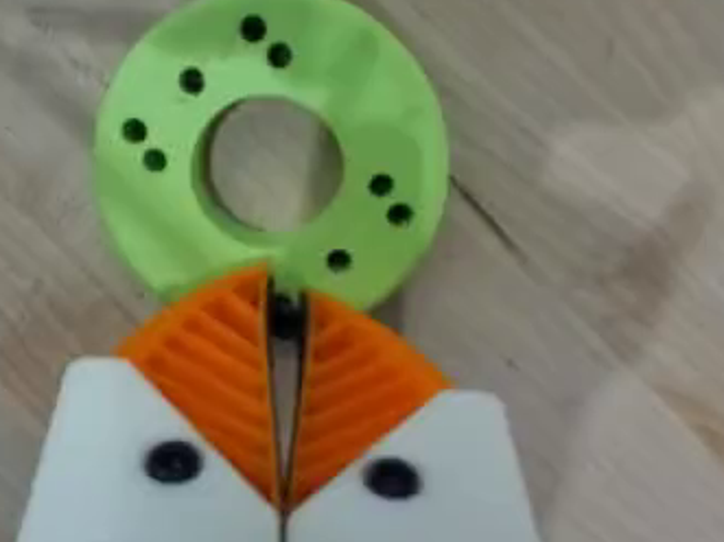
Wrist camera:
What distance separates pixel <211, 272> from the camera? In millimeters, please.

208 millimeters

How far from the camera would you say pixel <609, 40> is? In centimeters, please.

21 centimeters

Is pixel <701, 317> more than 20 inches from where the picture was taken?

no

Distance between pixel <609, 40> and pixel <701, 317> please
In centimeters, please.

8 centimeters

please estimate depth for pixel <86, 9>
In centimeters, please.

20 centimeters

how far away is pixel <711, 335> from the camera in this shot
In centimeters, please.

23 centimeters

